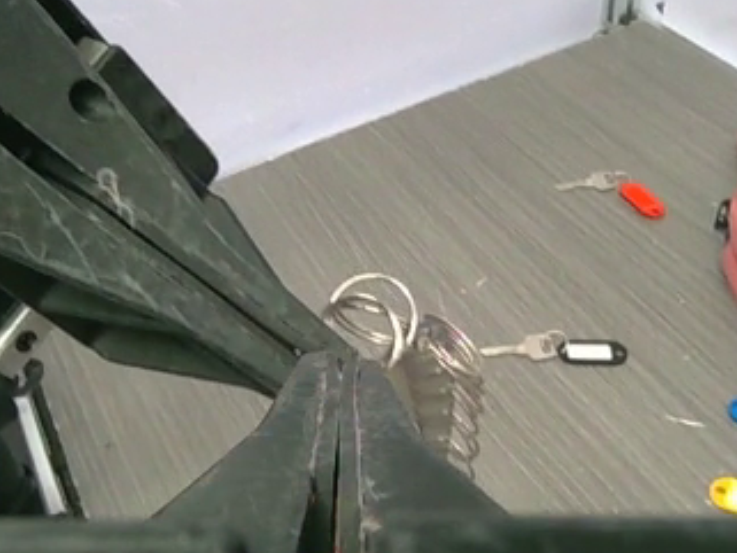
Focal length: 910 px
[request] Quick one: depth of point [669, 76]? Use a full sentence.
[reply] Looking through the camera, point [669, 76] is about 35.0 inches away.
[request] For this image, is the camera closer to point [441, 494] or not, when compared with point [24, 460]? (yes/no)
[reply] yes
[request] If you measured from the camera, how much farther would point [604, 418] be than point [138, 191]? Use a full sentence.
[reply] The front-to-back separation from point [138, 191] back to point [604, 418] is 16.7 inches.
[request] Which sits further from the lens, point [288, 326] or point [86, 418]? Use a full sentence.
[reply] Of point [86, 418] and point [288, 326], the more distant from the viewpoint is point [86, 418].
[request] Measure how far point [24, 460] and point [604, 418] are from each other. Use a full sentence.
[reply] The segment joining point [24, 460] and point [604, 418] has a length of 15.5 inches.
